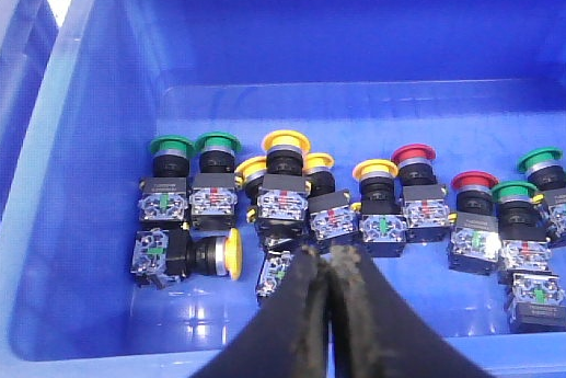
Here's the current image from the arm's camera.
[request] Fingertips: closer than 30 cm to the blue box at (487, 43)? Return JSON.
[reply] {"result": false}
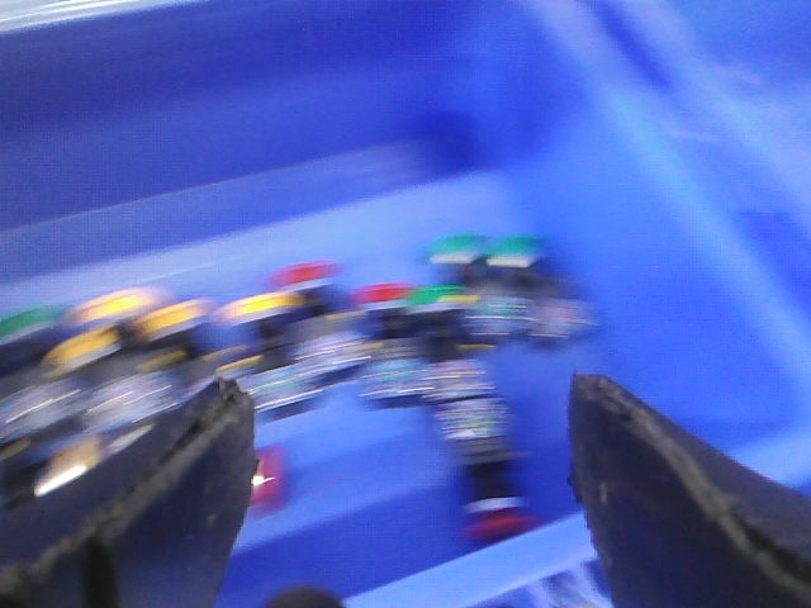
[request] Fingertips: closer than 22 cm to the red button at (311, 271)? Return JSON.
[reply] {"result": false}
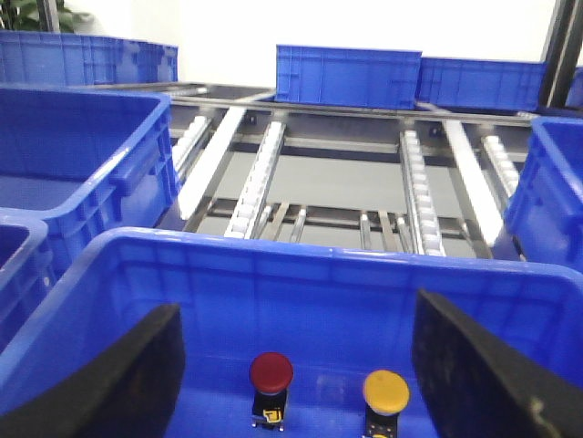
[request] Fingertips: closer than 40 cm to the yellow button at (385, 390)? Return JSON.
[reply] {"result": true}
